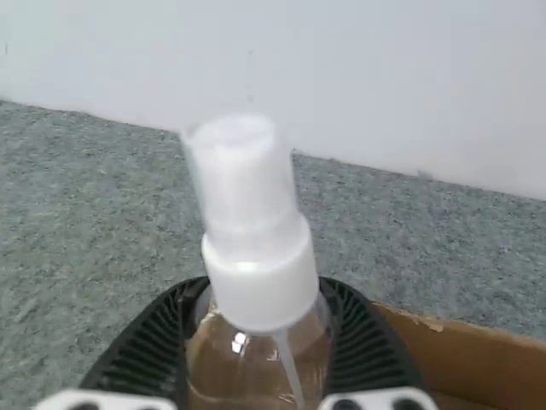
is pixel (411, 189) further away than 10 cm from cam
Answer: yes
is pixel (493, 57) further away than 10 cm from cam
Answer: yes
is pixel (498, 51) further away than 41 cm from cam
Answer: no
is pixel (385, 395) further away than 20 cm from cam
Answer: no
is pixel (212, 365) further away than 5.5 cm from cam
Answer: yes
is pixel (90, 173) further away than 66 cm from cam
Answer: no
